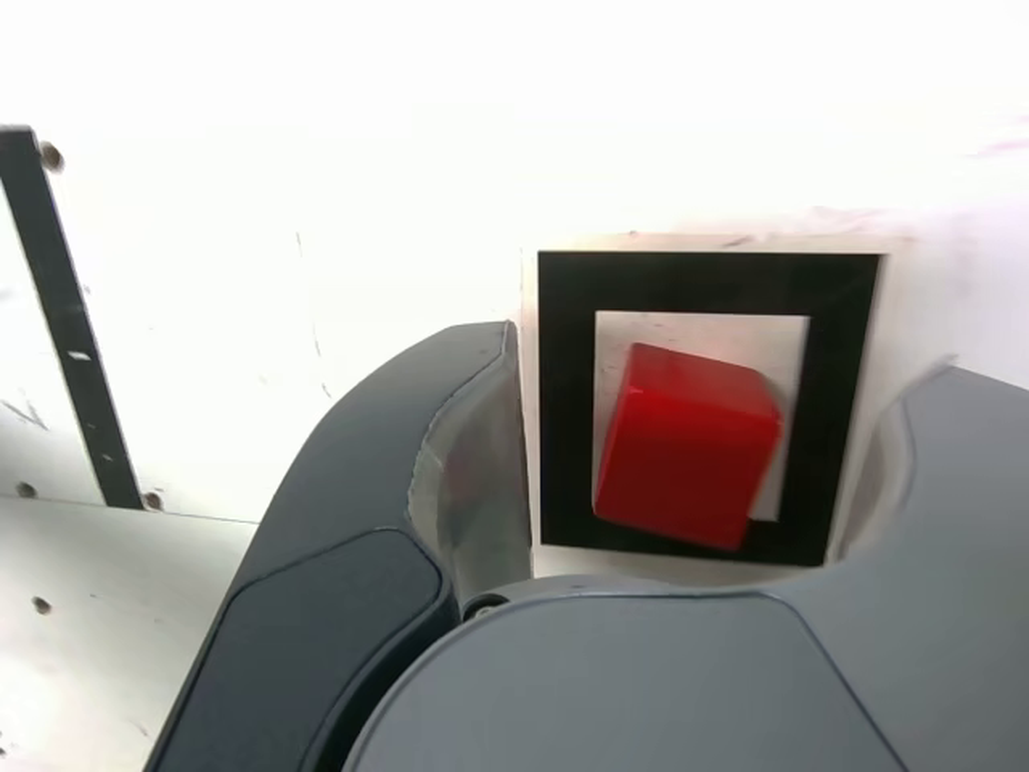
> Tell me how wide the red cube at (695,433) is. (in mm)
42 millimeters
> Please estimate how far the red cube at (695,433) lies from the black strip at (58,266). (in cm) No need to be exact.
23 centimeters
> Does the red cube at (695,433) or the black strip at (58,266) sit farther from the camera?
the black strip
